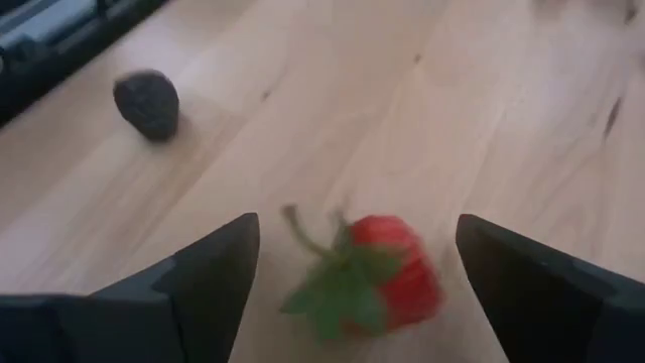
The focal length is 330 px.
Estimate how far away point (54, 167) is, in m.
0.13
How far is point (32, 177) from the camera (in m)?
0.13
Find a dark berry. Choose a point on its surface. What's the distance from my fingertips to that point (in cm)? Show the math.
Where the fingertips would meet: at (353, 235), depth ≈ 10.9 cm
Dark berry: at (148, 101), depth ≈ 12.4 cm
Forward = object depth − fingertip depth = 12.4 − 10.9 = 1.5 cm
Right of the fingertips ≈ -7.7 cm
Down from the fingertips ≈ -4.9 cm
Distance = √(forward² + right² + down²) = √(1.5² + (-7.7)² + (-4.9)²) = 9.2 cm
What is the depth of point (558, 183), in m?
0.12
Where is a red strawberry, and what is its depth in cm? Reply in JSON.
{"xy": [388, 271], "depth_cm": 8.9}
